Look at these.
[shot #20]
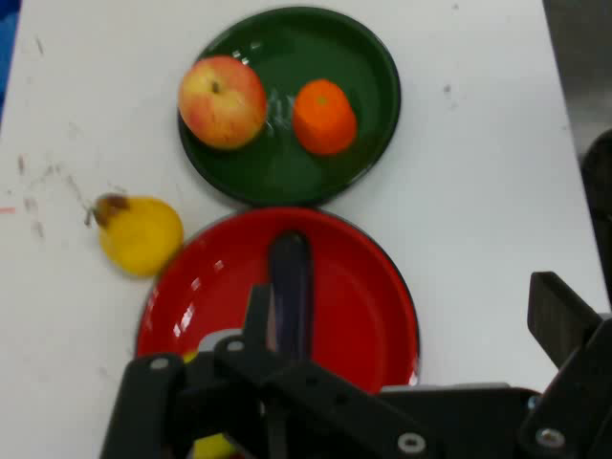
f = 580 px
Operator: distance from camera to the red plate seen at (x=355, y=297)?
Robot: approx. 0.518m
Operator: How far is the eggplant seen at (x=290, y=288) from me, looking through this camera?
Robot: approx. 0.484m
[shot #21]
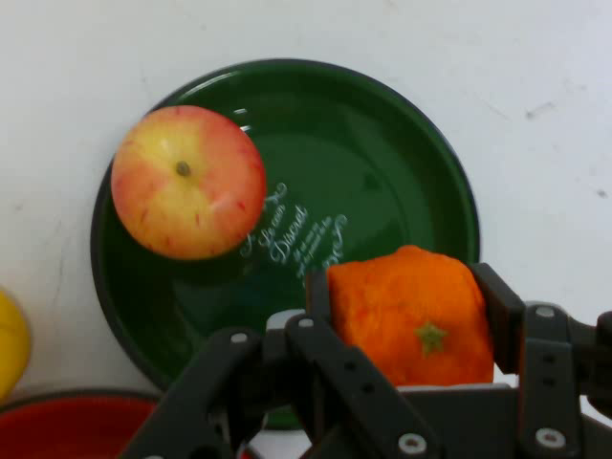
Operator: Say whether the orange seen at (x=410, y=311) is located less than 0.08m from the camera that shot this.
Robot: no
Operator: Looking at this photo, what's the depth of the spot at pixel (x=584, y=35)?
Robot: approx. 0.418m
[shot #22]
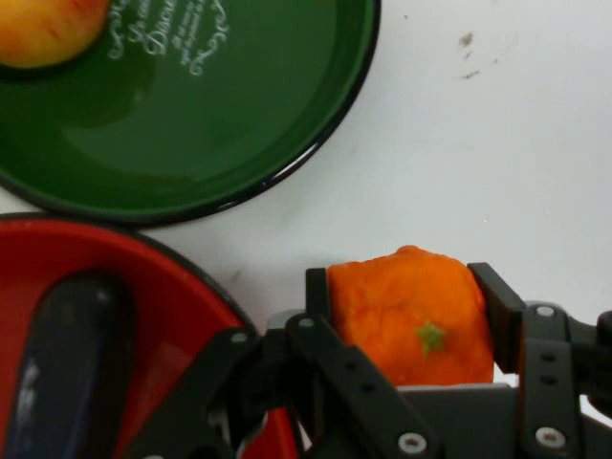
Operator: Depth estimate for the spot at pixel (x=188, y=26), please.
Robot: approx. 0.306m
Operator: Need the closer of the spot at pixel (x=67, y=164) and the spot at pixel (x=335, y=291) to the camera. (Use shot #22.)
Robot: the spot at pixel (x=335, y=291)
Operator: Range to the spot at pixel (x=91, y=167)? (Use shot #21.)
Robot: approx. 0.363m
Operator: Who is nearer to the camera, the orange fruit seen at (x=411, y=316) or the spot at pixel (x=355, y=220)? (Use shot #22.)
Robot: the orange fruit seen at (x=411, y=316)
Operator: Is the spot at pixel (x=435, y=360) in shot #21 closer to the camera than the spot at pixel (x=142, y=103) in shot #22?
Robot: yes
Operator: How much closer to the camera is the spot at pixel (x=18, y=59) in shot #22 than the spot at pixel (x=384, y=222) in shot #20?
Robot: 0.277m
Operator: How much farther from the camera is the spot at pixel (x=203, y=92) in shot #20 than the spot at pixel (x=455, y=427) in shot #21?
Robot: 0.426m
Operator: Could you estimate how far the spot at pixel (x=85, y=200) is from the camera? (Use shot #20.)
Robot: approx. 0.595m
